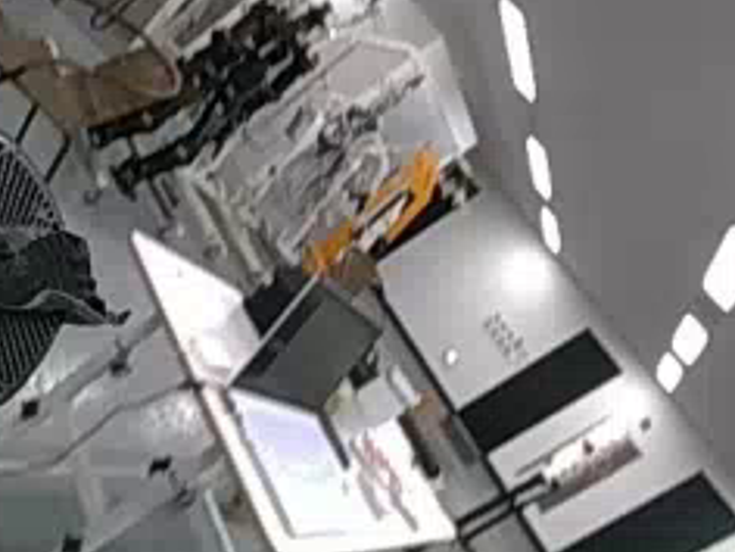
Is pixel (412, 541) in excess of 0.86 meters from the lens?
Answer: Yes.
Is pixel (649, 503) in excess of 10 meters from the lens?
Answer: No.
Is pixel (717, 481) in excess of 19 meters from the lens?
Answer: No.
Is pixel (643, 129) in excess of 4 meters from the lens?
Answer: Yes.
